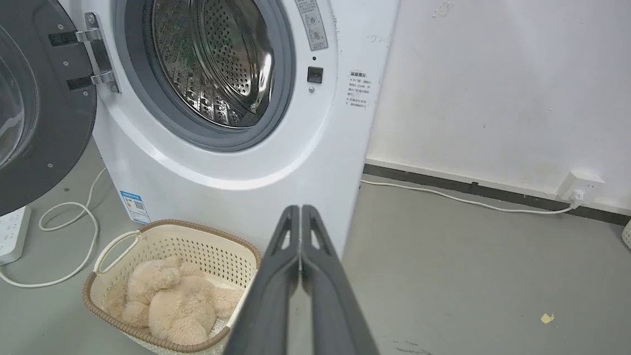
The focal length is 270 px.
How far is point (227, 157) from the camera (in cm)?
55.4
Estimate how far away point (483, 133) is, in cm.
85.9
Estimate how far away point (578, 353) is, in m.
0.551
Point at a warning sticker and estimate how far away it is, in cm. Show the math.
Position in the image: (360, 84)
Endpoints: (356, 107), (361, 72)
Span in pixels = sqrt((361 - 356)^2 + (107 - 72)^2) = 35 px
True span ≈ 4.6 cm
Distance from the camera = focal length * true span / span in pixels = 270 * 4.6 / 35 = 35.5 cm
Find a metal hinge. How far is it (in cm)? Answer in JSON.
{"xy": [89, 36], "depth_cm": 47.1}
